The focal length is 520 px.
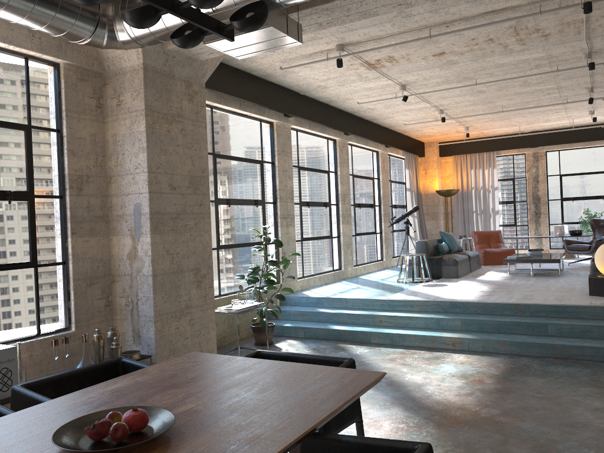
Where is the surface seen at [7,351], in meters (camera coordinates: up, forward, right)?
(-0.93, 3.86, -2.17)

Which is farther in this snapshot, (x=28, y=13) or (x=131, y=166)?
(x=131, y=166)

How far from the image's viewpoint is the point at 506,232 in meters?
14.0

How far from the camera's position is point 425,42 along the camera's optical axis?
6286 millimetres

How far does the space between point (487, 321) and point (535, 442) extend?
279 centimetres

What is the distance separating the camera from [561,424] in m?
3.78

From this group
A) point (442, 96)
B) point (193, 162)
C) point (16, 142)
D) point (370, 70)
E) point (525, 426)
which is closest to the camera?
point (525, 426)

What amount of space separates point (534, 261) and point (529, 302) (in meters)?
2.81

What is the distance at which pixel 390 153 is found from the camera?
496 inches

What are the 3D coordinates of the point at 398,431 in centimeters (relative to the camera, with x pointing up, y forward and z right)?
(-148, 379, 70)

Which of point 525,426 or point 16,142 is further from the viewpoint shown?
point 16,142

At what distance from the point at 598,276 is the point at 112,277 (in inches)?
232

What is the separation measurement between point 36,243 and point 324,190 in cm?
578

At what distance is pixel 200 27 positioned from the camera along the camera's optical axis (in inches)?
99.2

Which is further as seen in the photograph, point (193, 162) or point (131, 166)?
point (193, 162)

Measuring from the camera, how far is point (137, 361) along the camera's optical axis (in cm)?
324

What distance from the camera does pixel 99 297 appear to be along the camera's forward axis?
519 cm

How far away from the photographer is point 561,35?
625cm

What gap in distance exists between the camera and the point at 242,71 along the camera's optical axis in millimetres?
7079

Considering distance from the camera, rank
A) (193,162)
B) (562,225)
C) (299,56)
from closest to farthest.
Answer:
(193,162) → (299,56) → (562,225)

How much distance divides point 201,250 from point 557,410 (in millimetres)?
3663

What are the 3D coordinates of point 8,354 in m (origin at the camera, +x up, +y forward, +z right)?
(-0.94, 3.87, -2.17)

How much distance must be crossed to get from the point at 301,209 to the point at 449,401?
5.02 metres
